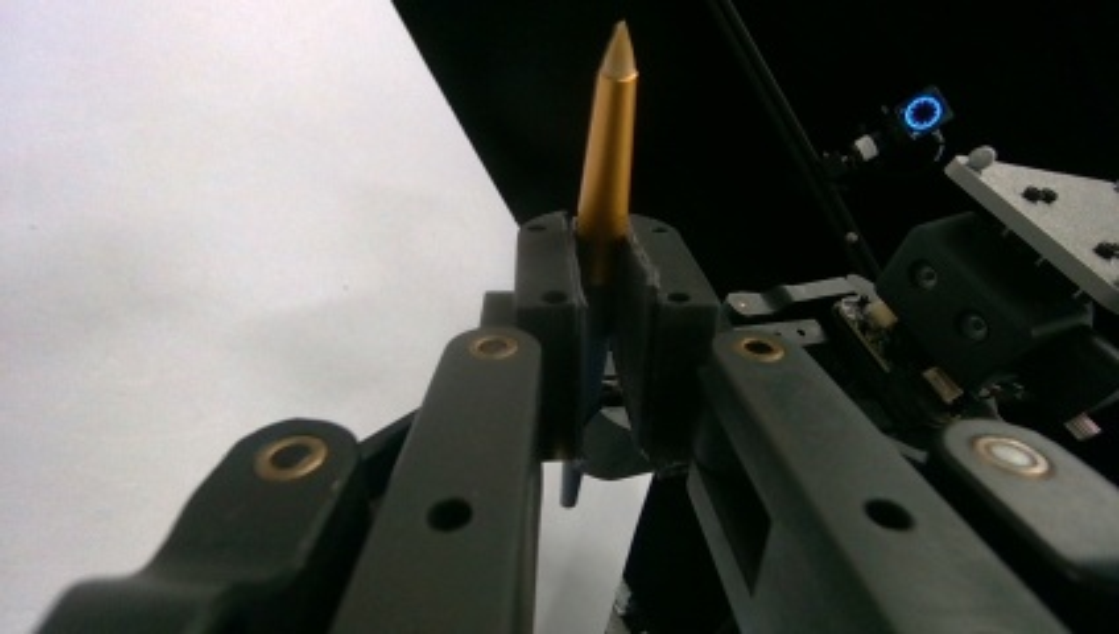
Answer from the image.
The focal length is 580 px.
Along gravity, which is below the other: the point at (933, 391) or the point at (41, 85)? the point at (41, 85)
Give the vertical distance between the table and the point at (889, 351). 6.8 inches
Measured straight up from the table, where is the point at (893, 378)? 6.7 inches
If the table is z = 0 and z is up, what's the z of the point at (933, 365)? 7.1 inches
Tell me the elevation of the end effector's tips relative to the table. 4.8 inches
